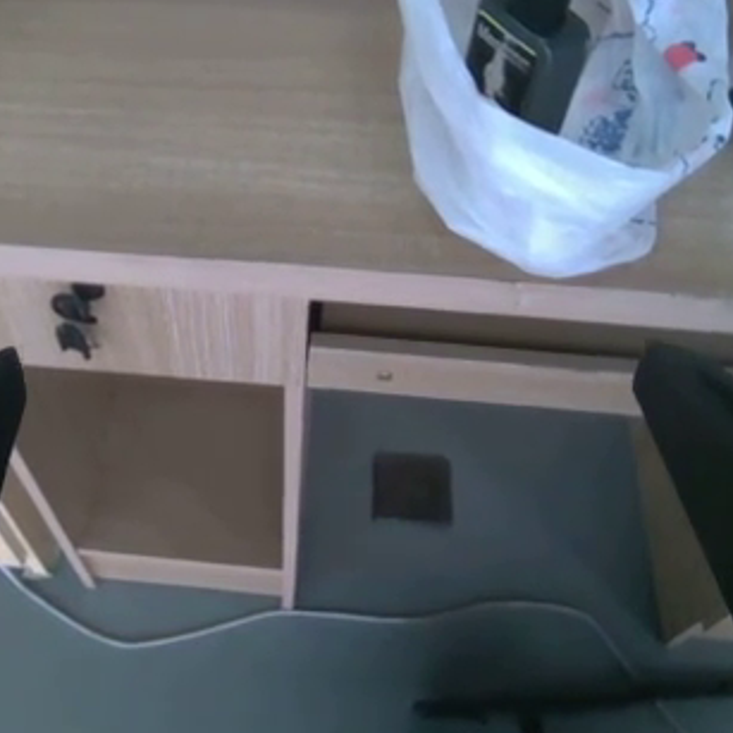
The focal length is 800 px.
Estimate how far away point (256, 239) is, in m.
0.477
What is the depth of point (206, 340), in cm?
55.7
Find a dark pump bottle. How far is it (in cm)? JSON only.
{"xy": [526, 56], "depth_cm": 43.2}
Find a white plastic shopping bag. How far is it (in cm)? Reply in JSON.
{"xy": [543, 196], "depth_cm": 40.1}
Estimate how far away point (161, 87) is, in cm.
56.2
